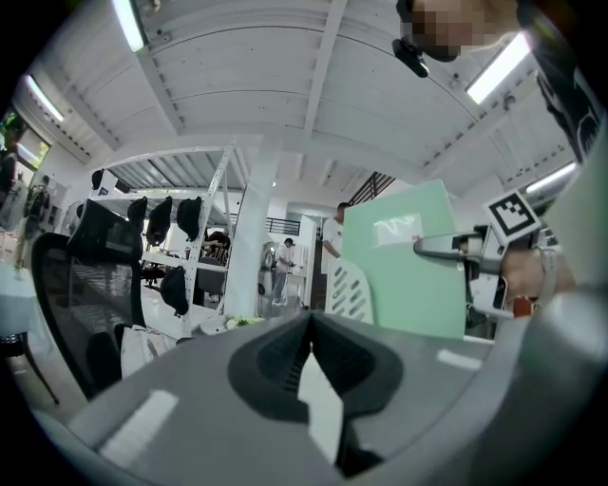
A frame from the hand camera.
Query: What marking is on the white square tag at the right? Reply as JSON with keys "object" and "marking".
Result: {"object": "white square tag", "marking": "black and white fiducial marker pattern"}
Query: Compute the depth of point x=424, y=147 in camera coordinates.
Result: 1.51 metres
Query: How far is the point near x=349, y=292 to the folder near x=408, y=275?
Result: 0.12 metres
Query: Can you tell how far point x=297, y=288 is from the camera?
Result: 3.68 metres
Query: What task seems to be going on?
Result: Handling a green folder with grippers
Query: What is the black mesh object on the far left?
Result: It is an office chair with a mesh back.
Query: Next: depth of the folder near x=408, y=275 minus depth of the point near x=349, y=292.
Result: -0.06 metres
